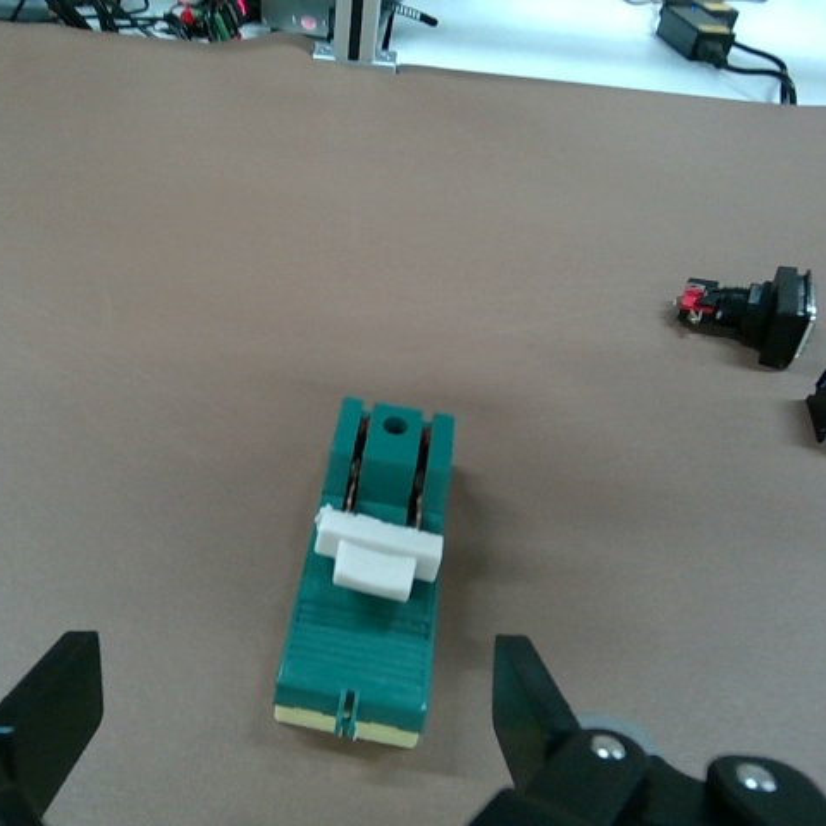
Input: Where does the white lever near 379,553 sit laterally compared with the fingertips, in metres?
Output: Looks like 0.022 m to the right.
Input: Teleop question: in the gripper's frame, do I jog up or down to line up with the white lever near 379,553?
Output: Shift up.
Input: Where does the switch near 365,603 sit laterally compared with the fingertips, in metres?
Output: Looks like 0.018 m to the right.
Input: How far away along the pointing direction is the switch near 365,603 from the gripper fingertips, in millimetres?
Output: Estimated 40 mm.
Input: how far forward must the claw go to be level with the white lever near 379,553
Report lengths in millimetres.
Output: That'd be 35 mm.
